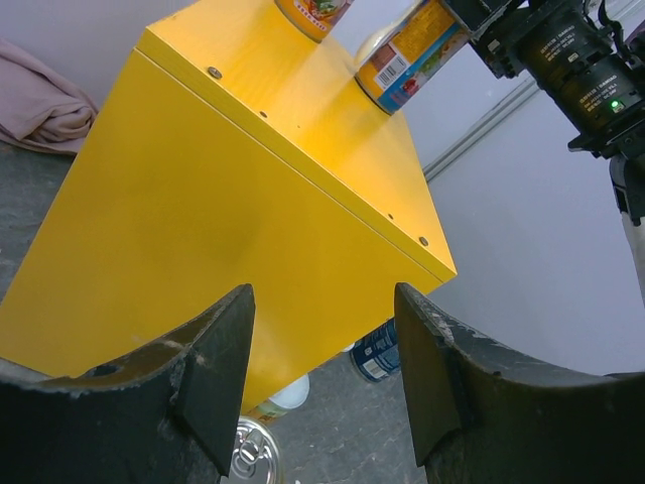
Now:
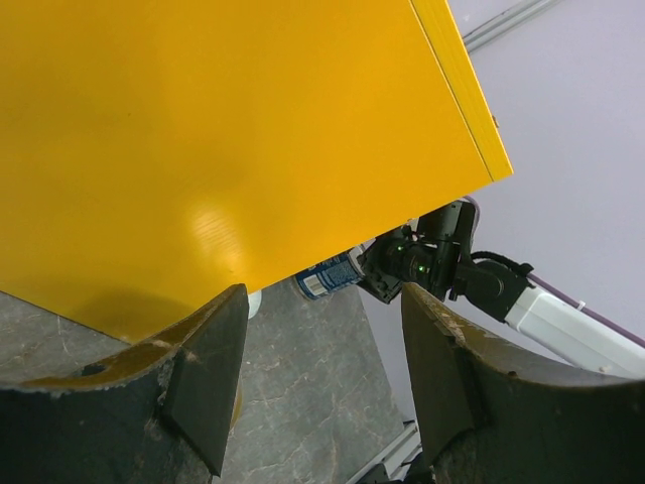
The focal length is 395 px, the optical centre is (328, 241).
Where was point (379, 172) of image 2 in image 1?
[347, 290]
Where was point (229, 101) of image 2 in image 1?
[226, 263]
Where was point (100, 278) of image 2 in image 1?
hidden
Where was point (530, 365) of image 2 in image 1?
on the gripper
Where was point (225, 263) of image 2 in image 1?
[257, 366]
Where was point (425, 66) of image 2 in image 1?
[348, 220]
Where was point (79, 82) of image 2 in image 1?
[137, 267]
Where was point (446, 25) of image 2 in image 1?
[351, 195]
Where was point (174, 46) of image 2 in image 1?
[185, 240]
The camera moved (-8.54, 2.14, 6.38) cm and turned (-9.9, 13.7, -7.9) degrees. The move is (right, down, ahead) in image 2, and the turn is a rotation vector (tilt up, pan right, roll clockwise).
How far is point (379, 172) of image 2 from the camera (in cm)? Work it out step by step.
In image 1: (347, 290)
Lens distortion: small
With the camera's turn undone = (347, 290) rotated by (9.9, -13.7, 7.9) degrees = (250, 217)
Shift in x = 250 - 379 = -129 px
Pixels from centre = 250 - 328 = -78 px
Depth = (focal length × move right - pixels from centre × move ahead) / shift = (395 × (-8.54) - (-78) × 6.38) / (-129) = (-3373.3 - (-497.64)) / (-129) = -2875.66 / (-129) = 22.3 cm
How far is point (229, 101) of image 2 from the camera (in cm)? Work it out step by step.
In image 1: (226, 263)
Lens distortion: small
With the camera's turn undone = (226, 263) rotated by (9.9, -13.7, 7.9) degrees = (118, 170)
Shift in x = 118 - 229 = -111 px
Pixels from centre = 118 - 328 = -210 px
Depth = (focal length × move right - pixels from centre × move ahead) / shift = (395 × (-8.54) - (-210) × 6.38) / (-111) = (-3373.3 - (-1339.8)) / (-111) = -2033.5 / (-111) = 18.3 cm
